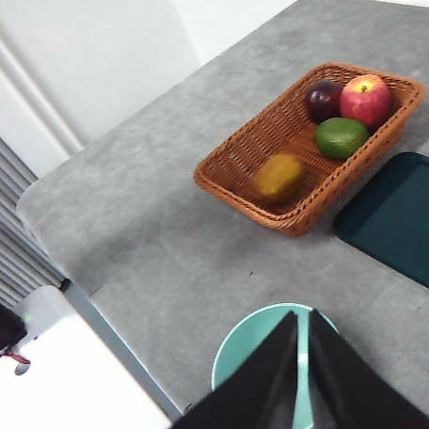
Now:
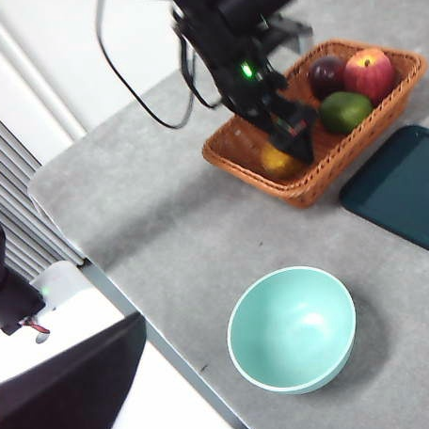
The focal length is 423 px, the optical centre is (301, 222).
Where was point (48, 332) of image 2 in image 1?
[28, 363]
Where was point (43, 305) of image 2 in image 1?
[25, 333]
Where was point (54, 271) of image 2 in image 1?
[38, 297]
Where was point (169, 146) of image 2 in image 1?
[162, 166]
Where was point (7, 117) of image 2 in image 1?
[3, 129]
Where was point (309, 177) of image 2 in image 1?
[301, 206]
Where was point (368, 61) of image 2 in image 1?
[365, 87]
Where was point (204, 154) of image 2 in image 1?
[196, 179]
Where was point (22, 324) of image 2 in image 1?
[1, 353]
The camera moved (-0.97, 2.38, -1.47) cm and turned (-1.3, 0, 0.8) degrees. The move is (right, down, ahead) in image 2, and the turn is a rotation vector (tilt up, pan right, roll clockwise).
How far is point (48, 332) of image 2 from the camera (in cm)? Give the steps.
Same point in image 1: (28, 363)
Lens distortion: small
Corrected for the turn = (28, 363) rotated by (1.3, 0, -0.8) degrees = (32, 356)
Parallax in y = 356 - 332 = 24 px
Pixels from centre = 356 - 222 = 134 px
Depth = (focal length · move down - pixels from centre · move ahead) / parallax = (423 · 2.38 - 134 · (-1.47)) / 24 = (1006.74 - (-196.98)) / 24 = 1203.72 / 24 = 50.2 cm
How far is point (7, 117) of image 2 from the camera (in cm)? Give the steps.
Same point in image 1: (3, 129)
Lens distortion: small
Corrected for the turn = (3, 129) rotated by (1.3, 0, -0.8) degrees = (0, 123)
Parallax in x = 0 - 7 = -7 px, too small to triangulate
Estimated depth ≈ 127.2 cm
